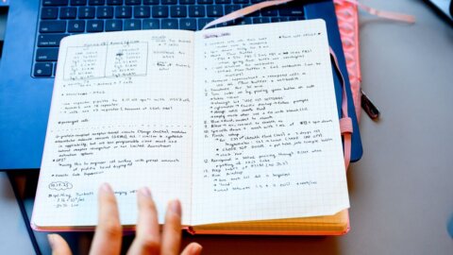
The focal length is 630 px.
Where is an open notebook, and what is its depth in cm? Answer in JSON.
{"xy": [196, 130], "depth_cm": 60.5}
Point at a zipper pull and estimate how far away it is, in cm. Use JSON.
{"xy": [369, 107], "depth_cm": 66.8}
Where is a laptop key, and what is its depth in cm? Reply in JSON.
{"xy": [50, 40], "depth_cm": 66.0}
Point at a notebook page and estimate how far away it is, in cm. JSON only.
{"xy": [266, 124], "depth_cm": 60.4}
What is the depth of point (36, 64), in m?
0.65
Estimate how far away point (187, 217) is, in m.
0.57
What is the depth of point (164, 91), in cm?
61.8
